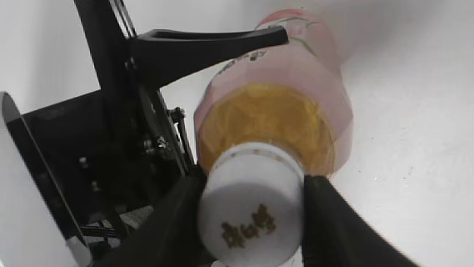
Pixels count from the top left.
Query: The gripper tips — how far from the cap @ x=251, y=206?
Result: 12 millimeters
